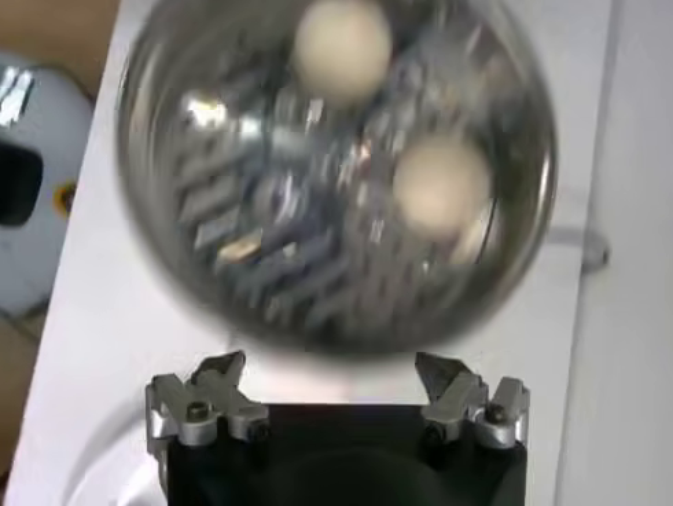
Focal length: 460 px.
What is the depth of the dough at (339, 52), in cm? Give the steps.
Actual size ≈ 7.4 cm
Endpoints: (294, 52), (390, 52)
Apparent size = 390 - 294 = 96 px
Depth = focal length · actual size / apparent size = 460 · 7.4 / 96 = 35.5 cm
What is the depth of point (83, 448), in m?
0.45
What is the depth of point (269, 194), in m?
0.35
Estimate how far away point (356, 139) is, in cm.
36.5
